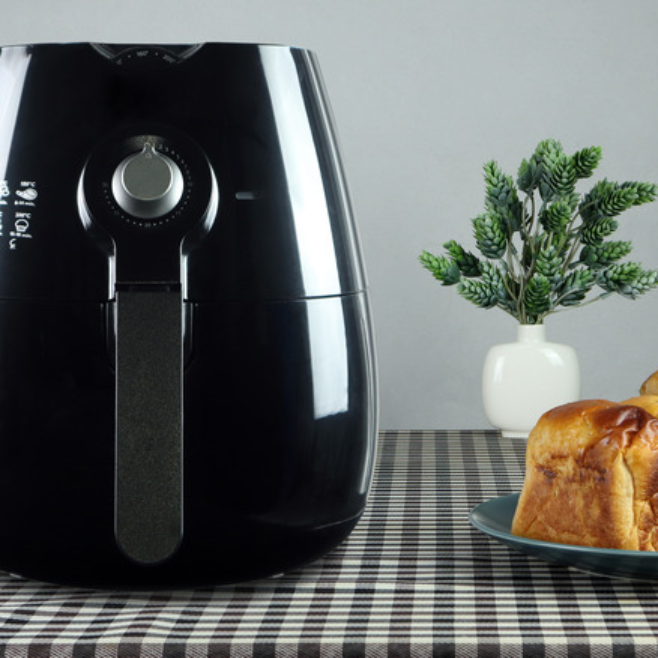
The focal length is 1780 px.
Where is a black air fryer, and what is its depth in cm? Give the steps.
Location: (147, 319)
Endpoints: (147, 48), (147, 585)
Size in the image = 585 - 48 = 537 px
True size ≈ 30.8 cm
Depth = focal length · true size / size in the image = 1780 · 30.8 / 537 = 102.1 cm
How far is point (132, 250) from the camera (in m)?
1.004
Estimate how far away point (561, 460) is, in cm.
112.4
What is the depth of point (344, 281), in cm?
108.1
